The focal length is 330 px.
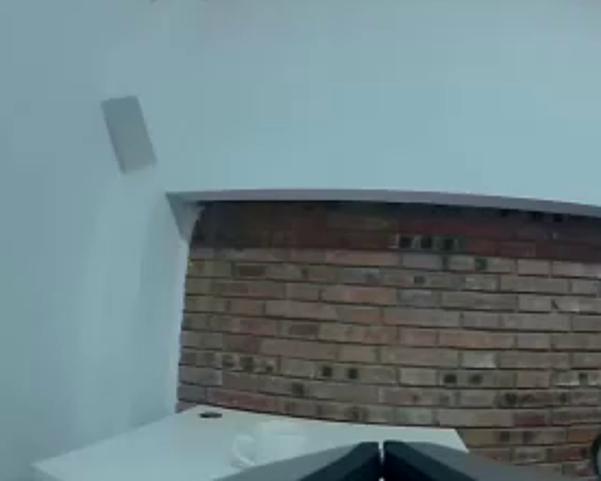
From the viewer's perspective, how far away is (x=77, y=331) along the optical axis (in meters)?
0.86

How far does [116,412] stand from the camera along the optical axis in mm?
849

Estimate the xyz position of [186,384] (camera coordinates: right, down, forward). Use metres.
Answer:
(-0.391, 0.460, 1.020)

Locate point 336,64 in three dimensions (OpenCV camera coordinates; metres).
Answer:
(0.100, -0.577, 1.028)

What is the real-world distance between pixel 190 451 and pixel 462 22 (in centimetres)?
147.8

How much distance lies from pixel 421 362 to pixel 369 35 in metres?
1.08

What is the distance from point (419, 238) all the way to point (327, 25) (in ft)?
2.69

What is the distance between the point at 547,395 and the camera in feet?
2.38

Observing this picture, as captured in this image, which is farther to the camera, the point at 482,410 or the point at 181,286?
the point at 181,286

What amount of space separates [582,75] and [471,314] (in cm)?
90.9

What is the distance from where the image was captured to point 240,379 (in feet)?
3.21

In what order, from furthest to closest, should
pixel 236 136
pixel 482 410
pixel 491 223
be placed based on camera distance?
pixel 236 136
pixel 491 223
pixel 482 410

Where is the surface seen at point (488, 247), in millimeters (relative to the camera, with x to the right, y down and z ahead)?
(573, 8, 904)

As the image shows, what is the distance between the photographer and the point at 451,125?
0.88 meters

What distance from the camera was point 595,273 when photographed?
30.98 inches

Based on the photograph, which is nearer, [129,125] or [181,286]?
[129,125]

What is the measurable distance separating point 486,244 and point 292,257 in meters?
0.61

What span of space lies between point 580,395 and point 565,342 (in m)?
0.18

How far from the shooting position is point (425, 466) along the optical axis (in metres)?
0.07

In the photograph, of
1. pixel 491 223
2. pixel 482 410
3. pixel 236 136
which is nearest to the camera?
pixel 482 410

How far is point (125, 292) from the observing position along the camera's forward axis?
94.5 cm

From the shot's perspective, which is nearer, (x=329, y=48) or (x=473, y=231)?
(x=473, y=231)

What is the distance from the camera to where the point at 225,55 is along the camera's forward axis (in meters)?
1.16
